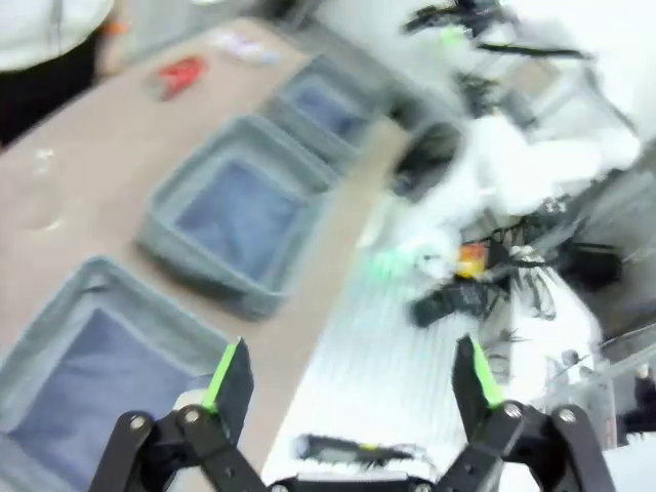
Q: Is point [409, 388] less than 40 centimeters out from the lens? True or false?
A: False.
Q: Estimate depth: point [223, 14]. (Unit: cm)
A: 226.2
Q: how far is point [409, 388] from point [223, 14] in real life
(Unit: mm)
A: 2703
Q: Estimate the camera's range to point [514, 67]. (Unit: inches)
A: 83.3
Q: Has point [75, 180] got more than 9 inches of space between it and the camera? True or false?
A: True.
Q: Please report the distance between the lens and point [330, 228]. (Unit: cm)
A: 68.7
